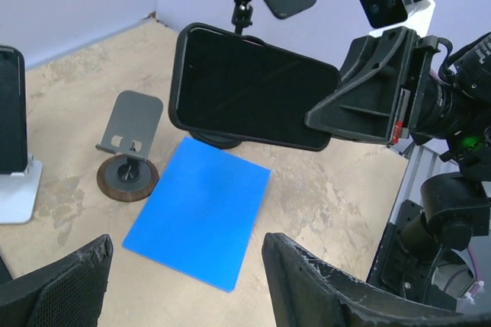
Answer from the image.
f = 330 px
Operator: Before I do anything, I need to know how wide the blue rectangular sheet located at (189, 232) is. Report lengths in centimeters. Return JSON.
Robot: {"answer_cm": 16.0}
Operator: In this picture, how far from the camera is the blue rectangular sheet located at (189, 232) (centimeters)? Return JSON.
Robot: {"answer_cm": 46.9}
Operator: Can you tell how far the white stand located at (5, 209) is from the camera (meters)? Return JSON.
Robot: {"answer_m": 0.430}
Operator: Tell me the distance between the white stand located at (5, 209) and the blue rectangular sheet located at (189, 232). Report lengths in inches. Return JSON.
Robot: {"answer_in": 9.7}
